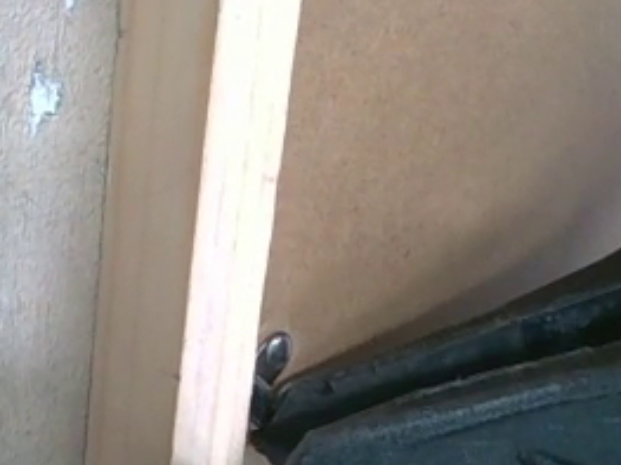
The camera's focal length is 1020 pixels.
### Would you say pixel <329, 83> is behind pixel <31, 289>, depth-wise, from the camera's view?
Yes.

### Find the depth of pixel <468, 411>. (in centimeters) Leave out the unit.
14.7

### Along the viewing direction, how far away is pixel <178, 166> (centimeters)? Leave out the unit.
13.7

### From pixel <100, 305>, how far is pixel <31, 289> (centimeters)? Leave out the unit.
1.2

### How far is pixel <511, 404> from me, looking through this camera (centimeters)? Leave out the unit.
14.7

### Please give distance of pixel <511, 404> from pixel <142, 433>. (in centimeters) Leave out the unit.
5.3

### How far are pixel <178, 166> and pixel <468, 411> from each other (centimeters)? Leave out the unit.
5.4

